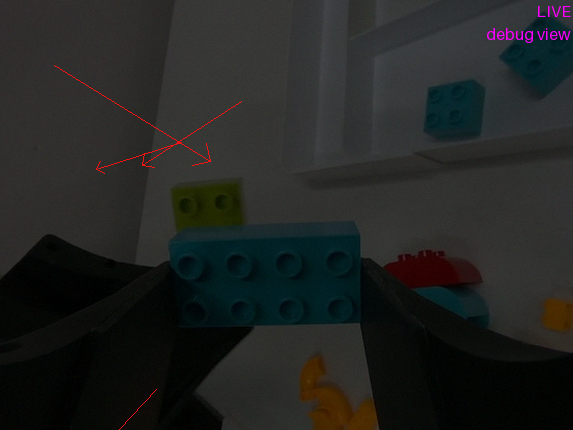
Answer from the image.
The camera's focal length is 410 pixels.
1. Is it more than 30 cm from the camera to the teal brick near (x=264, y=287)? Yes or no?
No.
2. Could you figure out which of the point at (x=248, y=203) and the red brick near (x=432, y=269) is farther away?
The point at (x=248, y=203).
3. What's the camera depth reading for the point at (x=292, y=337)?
38.9 cm.
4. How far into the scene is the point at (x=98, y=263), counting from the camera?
22.2 cm.
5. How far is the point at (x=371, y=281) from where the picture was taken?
12.4 cm.
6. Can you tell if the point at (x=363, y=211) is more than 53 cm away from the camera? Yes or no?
No.
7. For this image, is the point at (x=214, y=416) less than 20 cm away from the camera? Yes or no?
No.
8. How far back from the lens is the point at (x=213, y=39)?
57.8 cm.
